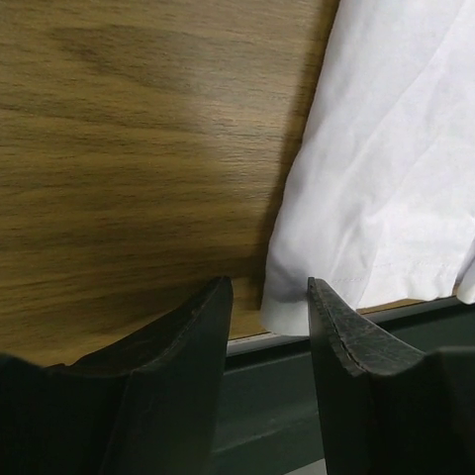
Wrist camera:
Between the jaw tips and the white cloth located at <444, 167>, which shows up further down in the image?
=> the jaw tips
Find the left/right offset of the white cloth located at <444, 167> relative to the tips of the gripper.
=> right 7.5 cm
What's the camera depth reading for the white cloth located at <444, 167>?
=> 16.5 cm
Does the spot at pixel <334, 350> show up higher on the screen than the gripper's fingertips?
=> no
